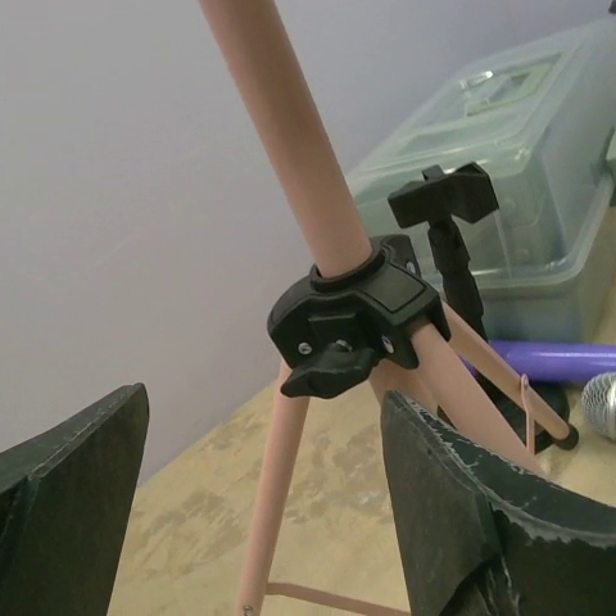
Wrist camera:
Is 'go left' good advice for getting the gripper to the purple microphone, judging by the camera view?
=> no
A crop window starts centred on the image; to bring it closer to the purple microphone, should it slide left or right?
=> right
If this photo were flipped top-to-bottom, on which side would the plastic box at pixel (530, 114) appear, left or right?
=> right
